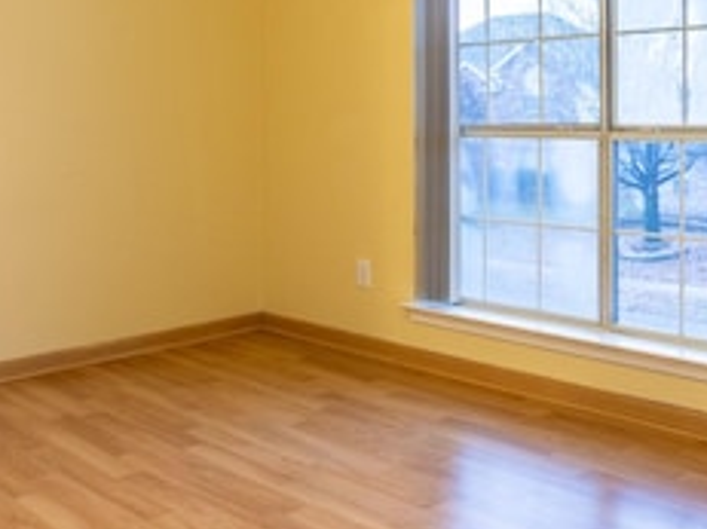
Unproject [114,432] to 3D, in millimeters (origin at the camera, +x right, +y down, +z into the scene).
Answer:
(-849, 573, 3221)

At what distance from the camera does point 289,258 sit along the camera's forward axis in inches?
179

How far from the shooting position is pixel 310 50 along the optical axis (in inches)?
167

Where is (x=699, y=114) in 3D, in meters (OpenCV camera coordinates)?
(1.21, -0.54, 3.06)

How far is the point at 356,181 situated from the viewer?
413 centimetres

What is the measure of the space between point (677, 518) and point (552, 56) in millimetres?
1780

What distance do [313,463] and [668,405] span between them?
124cm

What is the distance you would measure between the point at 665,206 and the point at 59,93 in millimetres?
2577

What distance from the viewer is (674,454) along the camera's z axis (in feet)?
9.81

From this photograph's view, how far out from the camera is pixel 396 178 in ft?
13.0

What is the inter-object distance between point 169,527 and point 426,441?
3.19 feet

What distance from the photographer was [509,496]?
2.70 meters

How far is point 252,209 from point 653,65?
7.33 feet

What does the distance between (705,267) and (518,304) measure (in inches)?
32.5

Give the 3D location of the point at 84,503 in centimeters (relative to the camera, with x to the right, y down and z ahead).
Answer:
(-78, 67, 266)

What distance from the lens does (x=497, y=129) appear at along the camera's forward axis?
3696 millimetres

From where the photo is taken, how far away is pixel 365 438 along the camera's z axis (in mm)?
3159

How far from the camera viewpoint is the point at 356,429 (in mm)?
3249
